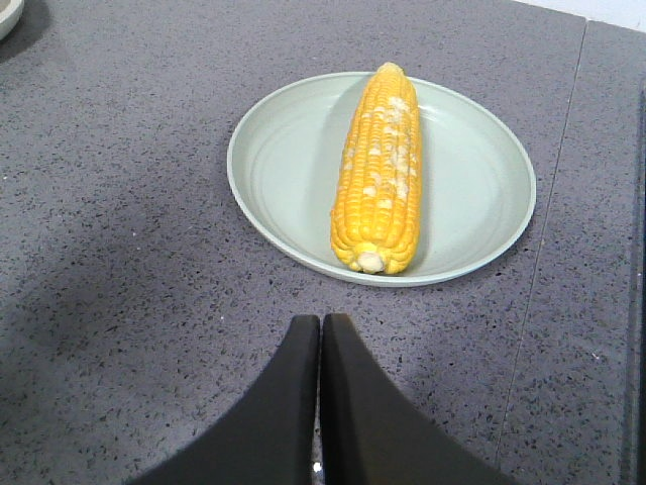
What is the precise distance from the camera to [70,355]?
25.6cm

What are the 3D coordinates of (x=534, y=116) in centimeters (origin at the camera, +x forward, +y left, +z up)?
(42.2, -17.6, 9.2)

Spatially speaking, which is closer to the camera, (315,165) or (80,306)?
(80,306)

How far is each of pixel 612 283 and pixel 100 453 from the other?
30.0cm

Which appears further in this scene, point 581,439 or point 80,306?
point 80,306

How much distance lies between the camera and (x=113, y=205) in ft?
1.06

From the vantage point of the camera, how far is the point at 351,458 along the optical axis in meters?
0.06

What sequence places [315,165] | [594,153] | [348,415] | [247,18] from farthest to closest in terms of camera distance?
[247,18]
[594,153]
[315,165]
[348,415]

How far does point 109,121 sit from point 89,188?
7.2 centimetres

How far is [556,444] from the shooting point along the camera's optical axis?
0.802 feet

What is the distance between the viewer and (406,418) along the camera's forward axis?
0.07m

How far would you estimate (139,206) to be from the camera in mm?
323

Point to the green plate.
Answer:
(279, 172)

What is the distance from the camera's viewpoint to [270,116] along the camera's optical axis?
0.36 metres

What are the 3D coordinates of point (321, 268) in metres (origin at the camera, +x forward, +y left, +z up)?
(0.276, 0.002, -0.024)

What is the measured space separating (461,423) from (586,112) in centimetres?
31.3

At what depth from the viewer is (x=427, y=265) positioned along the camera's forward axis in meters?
0.30

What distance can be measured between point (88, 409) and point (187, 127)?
216mm
